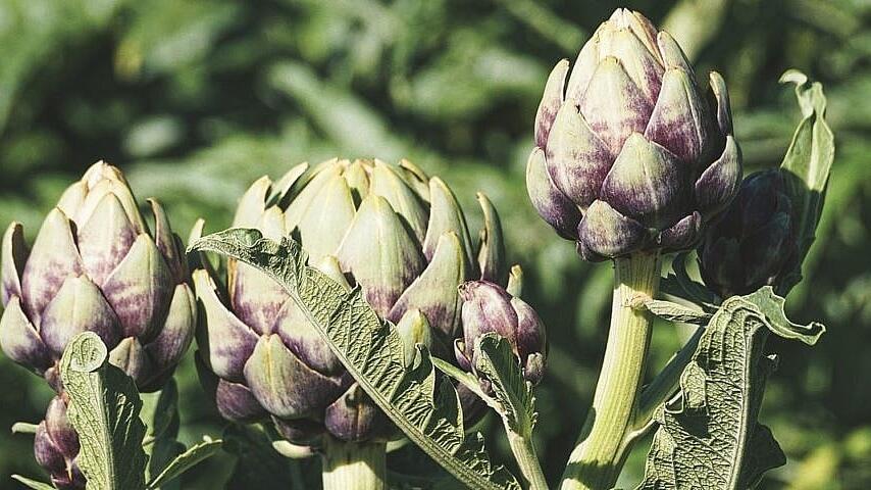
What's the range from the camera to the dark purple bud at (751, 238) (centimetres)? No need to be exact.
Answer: 74 cm or so.
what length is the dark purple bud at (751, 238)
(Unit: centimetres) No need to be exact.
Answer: Estimated 5 cm.
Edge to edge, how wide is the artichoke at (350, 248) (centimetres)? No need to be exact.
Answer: Maybe 11 cm.
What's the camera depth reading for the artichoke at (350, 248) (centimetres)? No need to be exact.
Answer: Its depth is about 71 cm.
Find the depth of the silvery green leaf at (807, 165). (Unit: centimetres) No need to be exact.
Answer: Somewhere near 79 cm.
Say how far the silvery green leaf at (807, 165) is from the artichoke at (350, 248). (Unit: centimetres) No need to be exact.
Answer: Somewhere around 19 cm.
